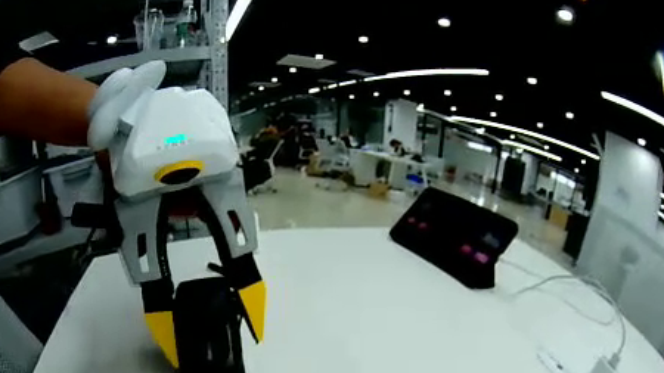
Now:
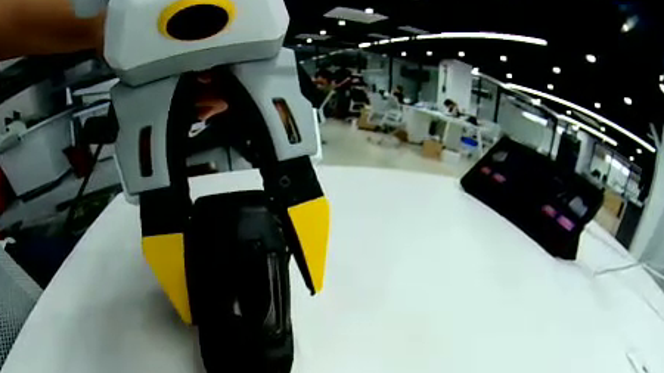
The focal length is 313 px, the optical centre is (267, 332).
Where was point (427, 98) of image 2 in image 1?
[373, 139]
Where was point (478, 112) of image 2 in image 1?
[423, 149]
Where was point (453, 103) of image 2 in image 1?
[399, 143]
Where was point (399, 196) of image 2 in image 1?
[332, 253]
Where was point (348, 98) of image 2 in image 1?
[298, 144]
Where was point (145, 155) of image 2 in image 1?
[142, 254]
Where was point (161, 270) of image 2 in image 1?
[154, 330]
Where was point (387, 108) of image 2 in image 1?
[334, 153]
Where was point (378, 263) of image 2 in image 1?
[310, 313]
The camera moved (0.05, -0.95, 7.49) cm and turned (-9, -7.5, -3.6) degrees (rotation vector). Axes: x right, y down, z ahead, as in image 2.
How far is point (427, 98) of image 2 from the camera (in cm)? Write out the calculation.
Same point in image 1: (373, 139)
Lens distortion: too large to triangulate
Depth: about 331.9 cm
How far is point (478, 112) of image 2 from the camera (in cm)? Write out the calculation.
Same point in image 1: (423, 149)
Lens distortion: too large to triangulate
Depth: about 306.2 cm
